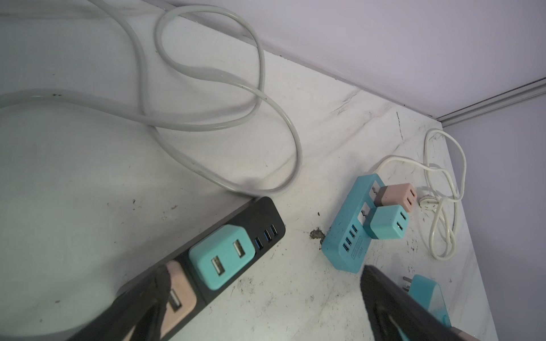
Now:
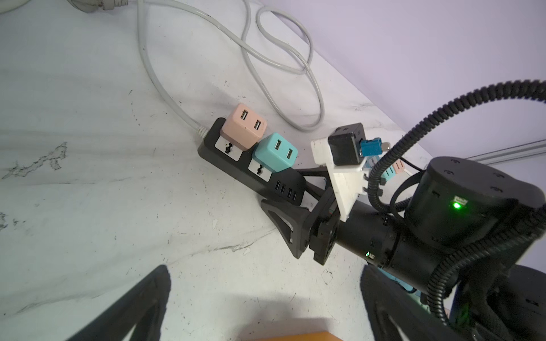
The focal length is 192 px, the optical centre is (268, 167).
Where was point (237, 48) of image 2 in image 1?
[137, 126]
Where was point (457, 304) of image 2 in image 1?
out of view
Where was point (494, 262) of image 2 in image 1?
moved
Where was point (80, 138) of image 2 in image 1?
out of view
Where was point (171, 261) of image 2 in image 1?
out of view
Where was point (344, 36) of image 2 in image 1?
[304, 15]
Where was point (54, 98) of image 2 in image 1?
out of view
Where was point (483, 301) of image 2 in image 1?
moved
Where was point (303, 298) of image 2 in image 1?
out of view
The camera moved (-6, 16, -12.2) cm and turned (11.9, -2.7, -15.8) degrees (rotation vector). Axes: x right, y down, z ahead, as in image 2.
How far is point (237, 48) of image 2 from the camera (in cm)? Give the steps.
Match in image 1: (137, 126)
Lens distortion: small, but non-square pixels can throw off triangulation
Depth by eye ~ 33.1 cm
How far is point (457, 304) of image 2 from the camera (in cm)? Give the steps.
Match in image 1: out of view, so can't triangulate
Depth by eye ~ 16.1 cm
